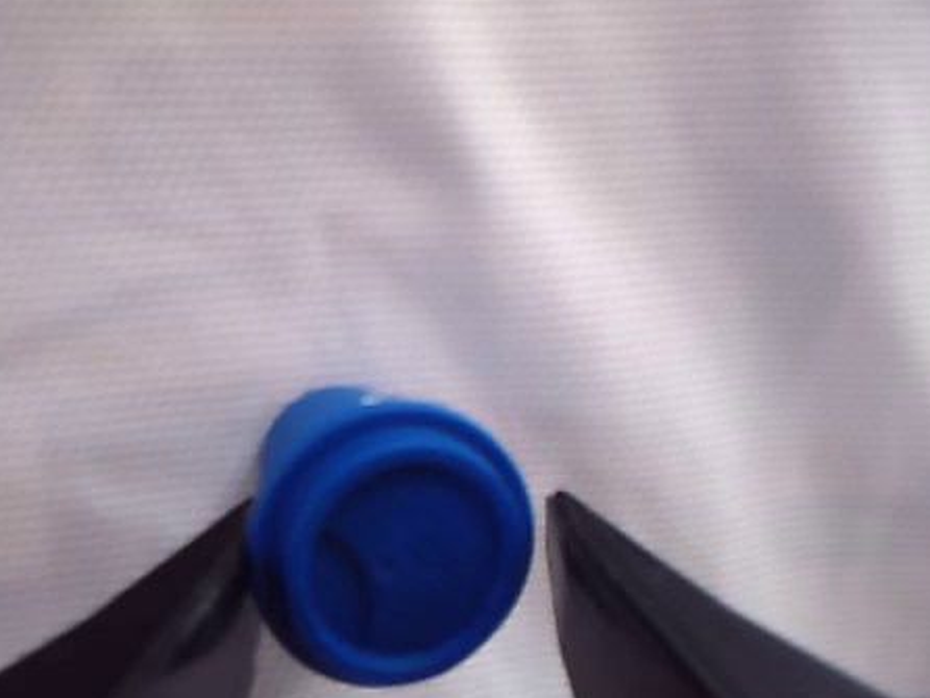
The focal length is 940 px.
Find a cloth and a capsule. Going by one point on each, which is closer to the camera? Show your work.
Cloth: pixel (359, 123), depth: about 14.8 cm
Capsule: pixel (393, 536), depth: about 11.0 cm
Depths: 11.0 < 14.8
Closer to the camera: capsule
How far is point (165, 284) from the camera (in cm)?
14.5
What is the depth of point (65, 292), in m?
0.142
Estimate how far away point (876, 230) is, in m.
0.171
